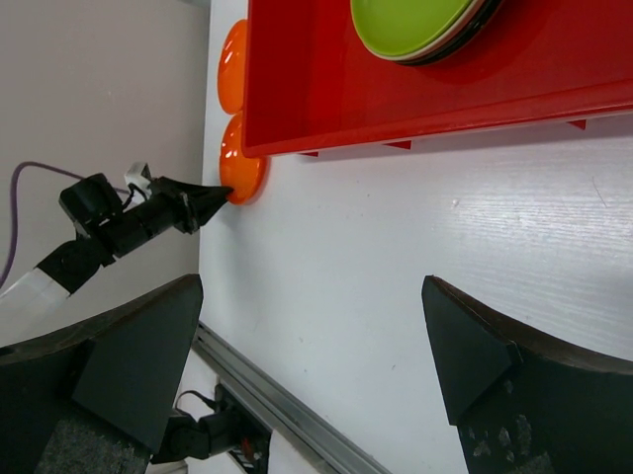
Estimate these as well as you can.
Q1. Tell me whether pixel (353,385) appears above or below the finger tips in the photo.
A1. Below.

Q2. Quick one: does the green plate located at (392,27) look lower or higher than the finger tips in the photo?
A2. Higher.

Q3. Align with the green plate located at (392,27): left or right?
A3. Right.

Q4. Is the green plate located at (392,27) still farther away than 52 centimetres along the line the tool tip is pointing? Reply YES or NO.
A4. NO.

